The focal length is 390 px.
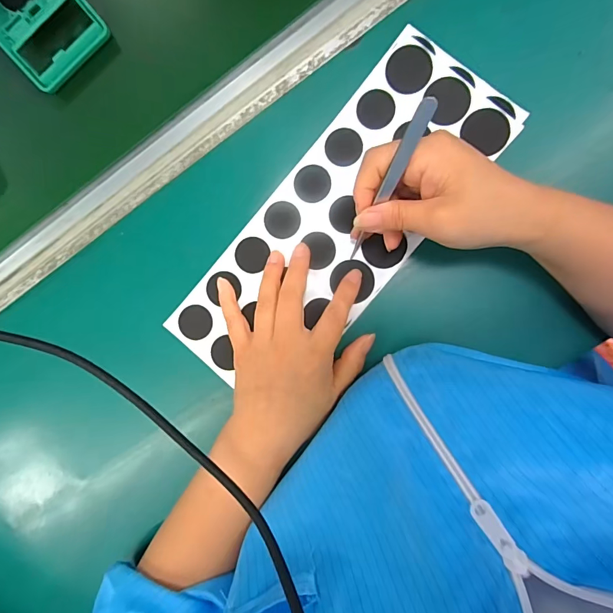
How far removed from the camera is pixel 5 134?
35.2 cm

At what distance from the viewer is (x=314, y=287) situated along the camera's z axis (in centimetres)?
31.9

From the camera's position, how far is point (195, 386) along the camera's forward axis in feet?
1.09

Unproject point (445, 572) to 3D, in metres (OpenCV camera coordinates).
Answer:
(0.070, 0.134, 0.197)

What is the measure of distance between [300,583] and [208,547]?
84mm

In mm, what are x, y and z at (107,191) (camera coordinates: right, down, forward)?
(-173, -100, 340)

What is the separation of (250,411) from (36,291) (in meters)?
0.23

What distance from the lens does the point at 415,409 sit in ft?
0.79

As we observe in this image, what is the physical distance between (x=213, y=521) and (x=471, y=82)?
1.246 ft

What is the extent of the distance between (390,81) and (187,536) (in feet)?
1.23

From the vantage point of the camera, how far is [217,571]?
0.27 m

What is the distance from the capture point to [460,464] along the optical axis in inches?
8.54

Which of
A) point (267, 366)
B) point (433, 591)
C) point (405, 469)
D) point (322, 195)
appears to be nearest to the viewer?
point (433, 591)

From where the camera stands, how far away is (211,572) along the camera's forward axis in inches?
10.72

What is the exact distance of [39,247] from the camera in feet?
1.15

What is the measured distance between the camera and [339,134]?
0.31 m

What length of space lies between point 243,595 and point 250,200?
10.80 inches

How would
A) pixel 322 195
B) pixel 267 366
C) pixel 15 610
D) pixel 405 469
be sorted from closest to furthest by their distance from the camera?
pixel 405 469 → pixel 267 366 → pixel 322 195 → pixel 15 610

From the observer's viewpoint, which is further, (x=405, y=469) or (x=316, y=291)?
(x=316, y=291)

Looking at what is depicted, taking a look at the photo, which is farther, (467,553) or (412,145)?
(412,145)

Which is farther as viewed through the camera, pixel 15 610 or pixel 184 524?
pixel 15 610

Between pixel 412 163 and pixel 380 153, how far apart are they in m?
0.02

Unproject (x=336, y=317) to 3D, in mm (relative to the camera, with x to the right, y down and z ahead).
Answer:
(22, 8, 292)
